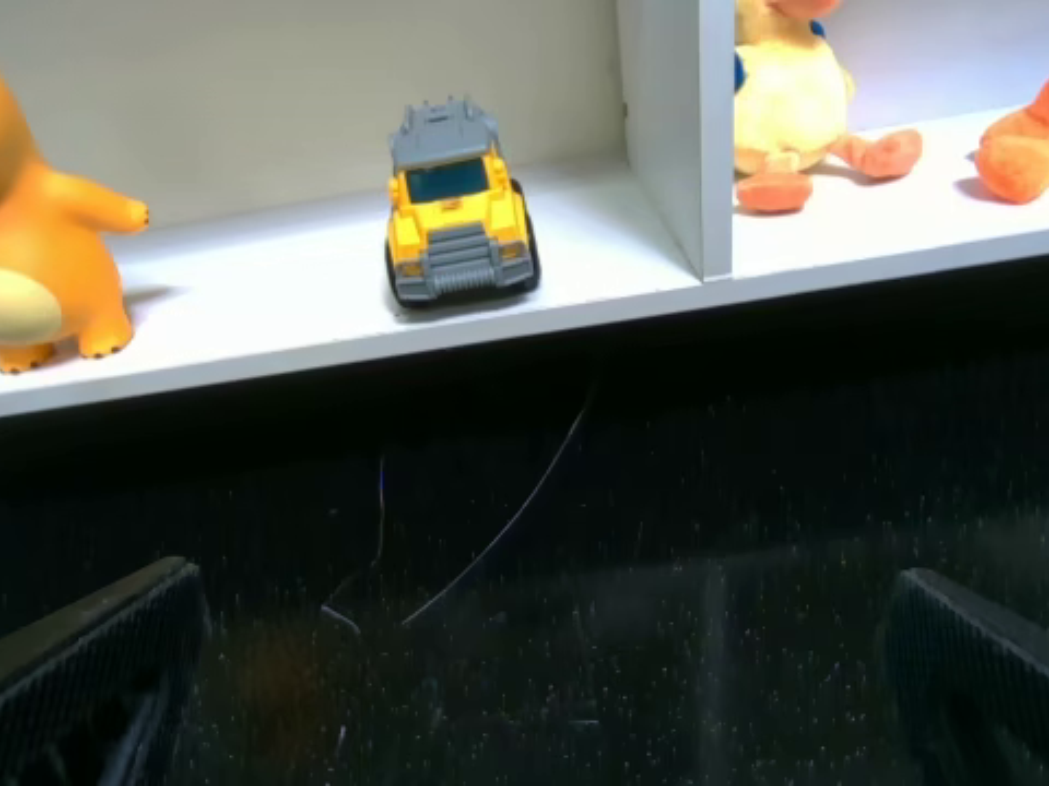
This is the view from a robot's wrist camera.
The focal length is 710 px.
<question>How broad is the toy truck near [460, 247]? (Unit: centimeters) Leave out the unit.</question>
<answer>6</answer>
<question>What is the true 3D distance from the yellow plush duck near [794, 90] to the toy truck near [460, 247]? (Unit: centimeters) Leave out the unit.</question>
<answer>18</answer>
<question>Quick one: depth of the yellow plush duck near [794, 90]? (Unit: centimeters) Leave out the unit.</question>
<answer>32</answer>
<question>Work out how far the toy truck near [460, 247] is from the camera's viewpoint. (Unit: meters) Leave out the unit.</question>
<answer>0.28</answer>
